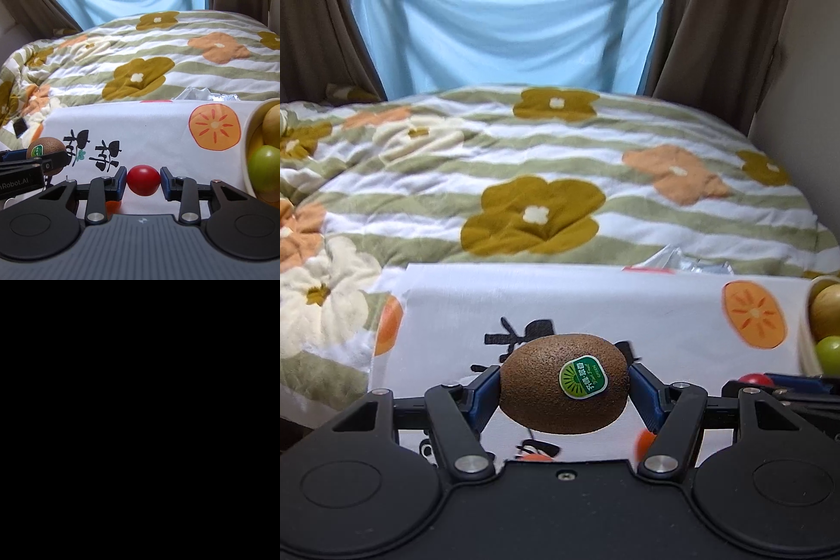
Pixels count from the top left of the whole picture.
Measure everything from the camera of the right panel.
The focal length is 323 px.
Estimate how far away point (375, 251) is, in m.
0.536
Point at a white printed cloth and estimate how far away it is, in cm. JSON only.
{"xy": [616, 302], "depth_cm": 28.6}
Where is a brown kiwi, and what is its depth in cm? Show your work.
Pixel: (564, 384)
Opposite edges: (501, 383), (628, 383)
Size in pixels = 628 - 501 = 127 px
Real size ~ 5.4 cm
Distance = focal length * real size / size in pixels = 323 * 5.4 / 127 = 13.7 cm
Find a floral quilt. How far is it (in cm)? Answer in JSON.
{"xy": [529, 172], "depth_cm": 68.8}
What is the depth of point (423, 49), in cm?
97.2
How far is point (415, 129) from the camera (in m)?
0.750
